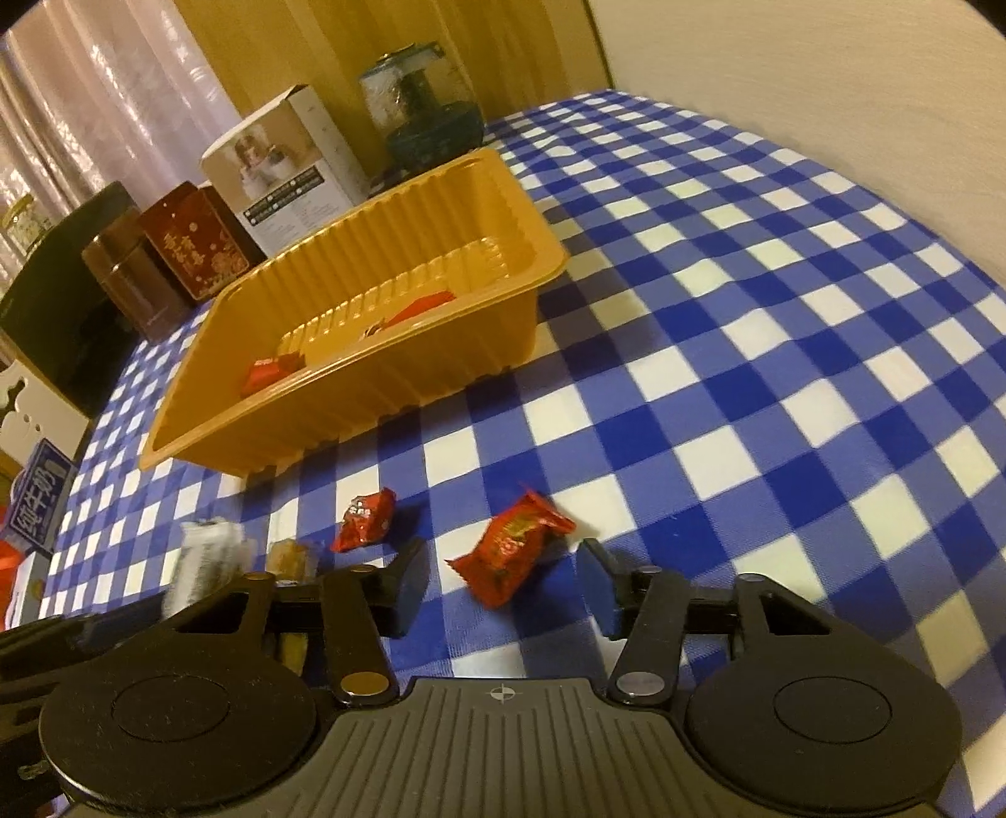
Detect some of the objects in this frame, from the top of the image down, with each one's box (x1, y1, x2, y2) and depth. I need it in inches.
1. glass jar: [360, 42, 485, 174]; 17.5 in
2. white cardboard box: [201, 85, 370, 257]; 16.9 in
3. yellow plastic basket: [140, 148, 568, 476]; 13.2 in
4. brown canister: [140, 182, 265, 301]; 18.3 in
5. brown canister: [82, 206, 194, 343]; 17.5 in
6. red wrapped candy: [364, 291, 456, 337]; 9.4 in
7. red wrapped candy: [240, 353, 306, 398]; 11.6 in
8. red wrapped candy: [331, 488, 396, 553]; 7.8 in
9. red wrapped candy: [448, 490, 575, 608]; 6.5 in

